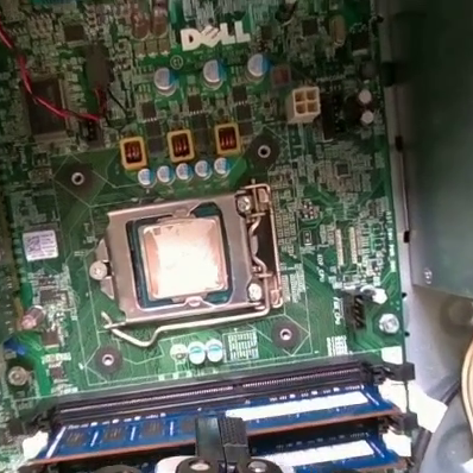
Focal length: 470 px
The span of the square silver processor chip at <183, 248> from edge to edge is 0.033m.
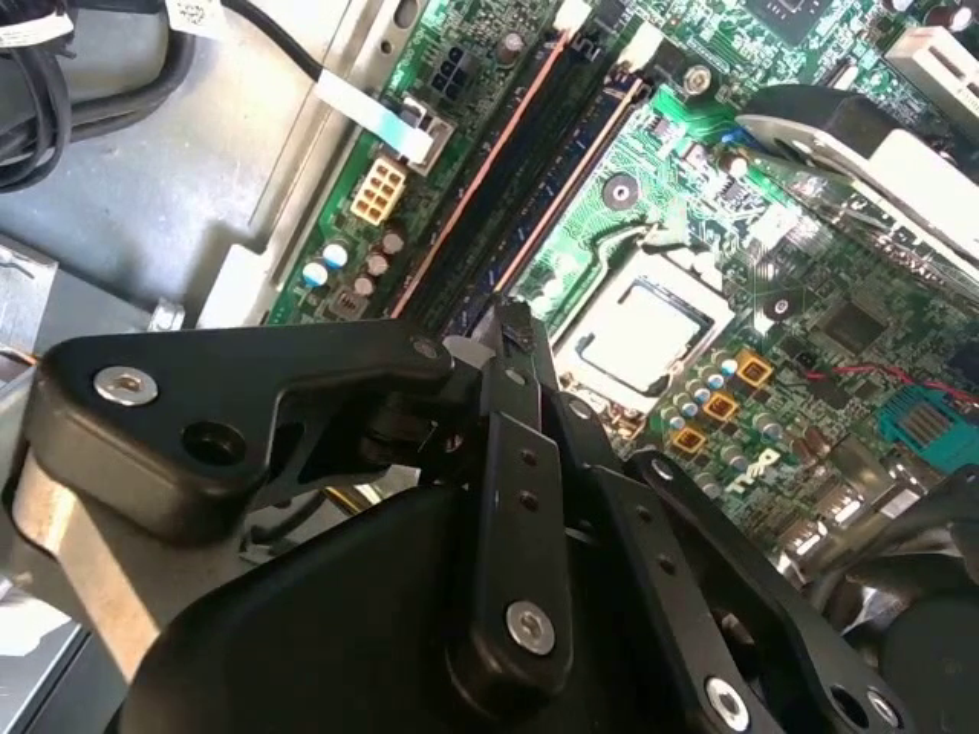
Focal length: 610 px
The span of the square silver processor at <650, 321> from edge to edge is 0.056m.
